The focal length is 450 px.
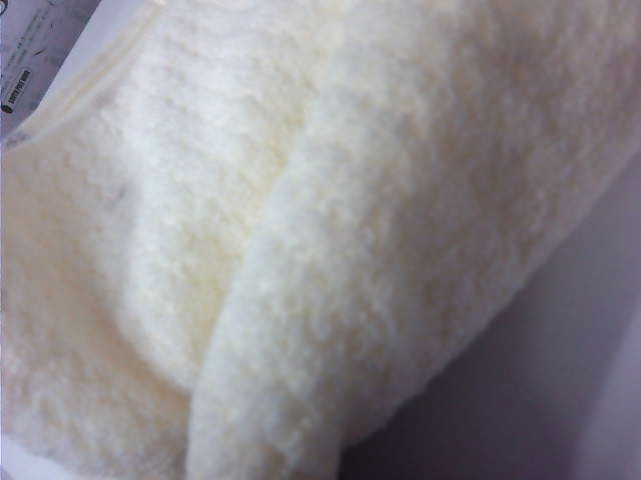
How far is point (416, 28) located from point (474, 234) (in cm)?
4.7

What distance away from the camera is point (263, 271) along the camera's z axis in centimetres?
9.3

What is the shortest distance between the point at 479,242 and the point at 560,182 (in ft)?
0.09

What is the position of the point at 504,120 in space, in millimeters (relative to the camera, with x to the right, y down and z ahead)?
(39, -26, 101)

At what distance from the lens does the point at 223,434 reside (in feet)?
0.28

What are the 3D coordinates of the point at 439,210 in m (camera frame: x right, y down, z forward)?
(0.024, -0.006, 0.096)

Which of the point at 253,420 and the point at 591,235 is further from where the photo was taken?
the point at 591,235

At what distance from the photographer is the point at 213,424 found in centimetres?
8.8

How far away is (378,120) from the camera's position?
0.313 ft

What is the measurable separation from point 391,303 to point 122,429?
2.87 inches

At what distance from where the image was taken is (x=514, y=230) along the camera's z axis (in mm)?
108

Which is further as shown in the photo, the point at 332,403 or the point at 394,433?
the point at 394,433

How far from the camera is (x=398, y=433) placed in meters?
0.12

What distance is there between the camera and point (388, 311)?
0.09 meters

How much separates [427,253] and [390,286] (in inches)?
0.45

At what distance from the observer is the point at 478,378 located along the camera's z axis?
11.5cm
